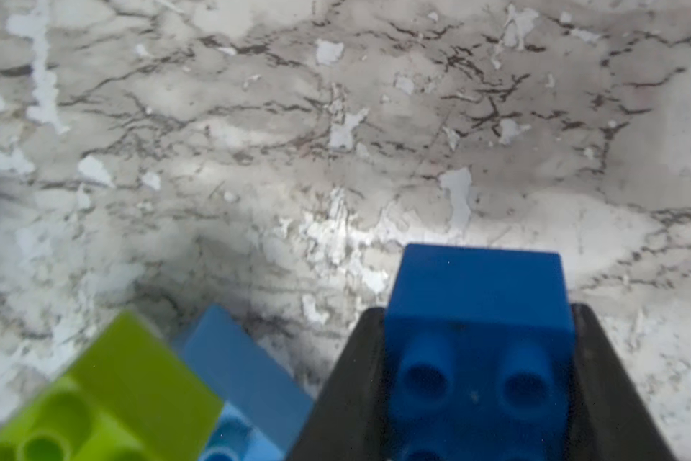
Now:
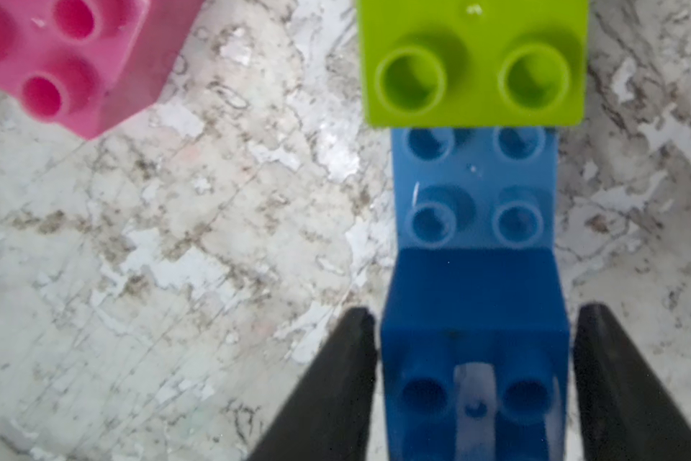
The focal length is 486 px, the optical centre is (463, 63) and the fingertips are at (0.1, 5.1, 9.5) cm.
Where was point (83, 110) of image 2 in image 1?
out of view
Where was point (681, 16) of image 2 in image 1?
[312, 247]
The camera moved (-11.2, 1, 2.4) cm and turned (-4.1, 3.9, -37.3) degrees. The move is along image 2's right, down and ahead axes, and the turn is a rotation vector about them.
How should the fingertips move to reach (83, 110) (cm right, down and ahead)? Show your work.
Same point in image 1: out of view, so can't triangulate
Depth ~ 9.1 cm
Right of the camera = (x - centre x) * depth / focal length = (83 - 463) * 9.1 / 486 = -7.1 cm
Down from the camera = (y - centre y) * depth / focal length = (110 - 63) * 9.1 / 486 = 0.9 cm
From the fingertips = (right, down, depth) - fingertips = (-7.1, 0.9, 9.1) - (0.1, 5.1, 9.5) = (-7.2, -4.2, -0.4) cm
Between the fingers? no
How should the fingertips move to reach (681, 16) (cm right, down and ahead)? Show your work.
Same point in image 1: (312, 247)
Lens distortion: small
With the camera's turn undone = (312, 247) rotated by (4.1, -3.9, 37.3) degrees = (208, 75)
Disparity in x = 208 - 681 = -473 px
Pixels from centre = 208 - 463 = -255 px
Depth = (focal length * move right - pixels from centre * move ahead) / disparity = (486 * (-11.2) - (-255) * 2.4) / (-473) = (-5443.2 - (-612)) / (-473) = -4831.2 / (-473) = 10.2 cm
Right of the camera = (x - centre x) * depth / focal length = (681 - 463) * 10.2 / 486 = 4.6 cm
Down from the camera = (y - centre y) * depth / focal length = (16 - 63) * 10.2 / 486 = -1.0 cm
From the fingertips = (right, down, depth) - fingertips = (4.6, -1.0, 10.2) - (0.1, 5.1, 9.5) = (4.5, -6.1, 0.7) cm
Between the fingers? no
